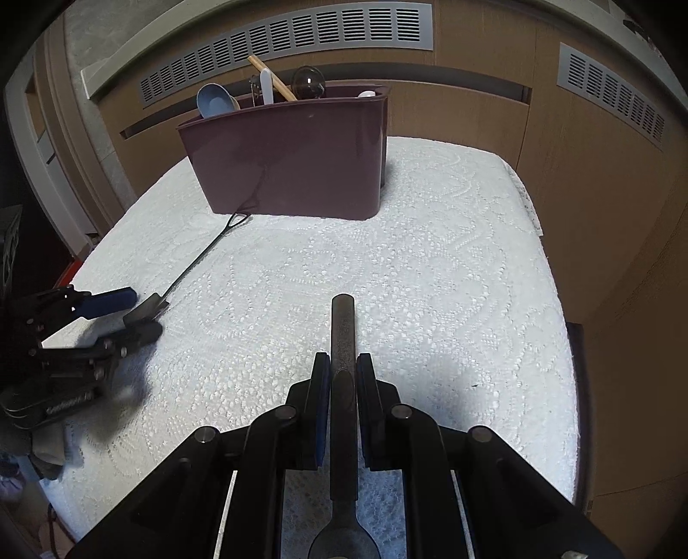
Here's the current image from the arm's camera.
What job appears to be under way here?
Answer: Probably sorting utensils into a bin
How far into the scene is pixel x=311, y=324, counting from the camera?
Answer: Roughly 161 millimetres.
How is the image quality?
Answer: The scene is bright enough and fairly clear, with wide-angle distortion and dark corners.
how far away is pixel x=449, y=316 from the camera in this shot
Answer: Maybe 155 millimetres.
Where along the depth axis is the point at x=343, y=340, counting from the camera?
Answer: Depth: 143 millimetres.
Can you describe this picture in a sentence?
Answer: A black gripper holds a dark long-handled utensil over a table with a white lacy cover, while another gripper at the left holds a second utensil near a purple bin of utensils.
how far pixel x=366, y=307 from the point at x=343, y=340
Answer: Around 31 millimetres, point to point.
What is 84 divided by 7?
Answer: 12
